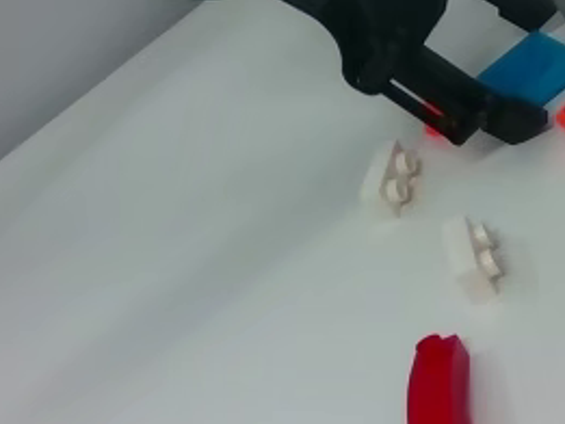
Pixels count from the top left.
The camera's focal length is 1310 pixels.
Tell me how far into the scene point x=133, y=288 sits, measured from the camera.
59.4 centimetres

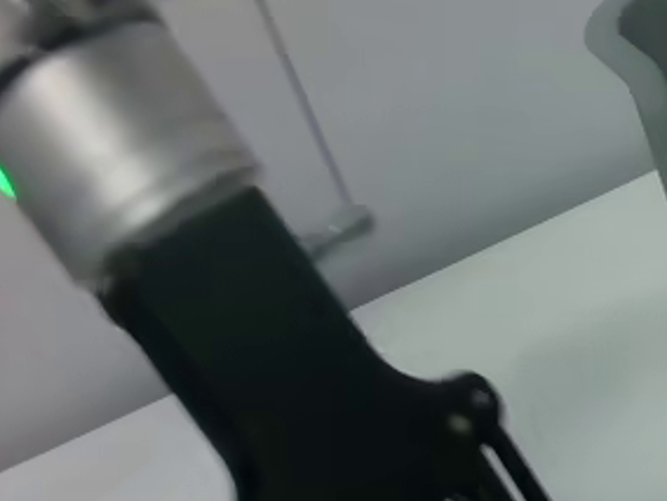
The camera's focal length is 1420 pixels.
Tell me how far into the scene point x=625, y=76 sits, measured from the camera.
36.3 centimetres

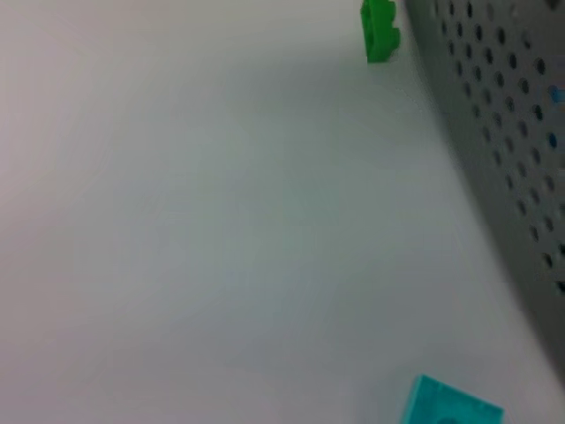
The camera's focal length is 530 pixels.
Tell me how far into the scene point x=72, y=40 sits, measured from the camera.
25.7 centimetres

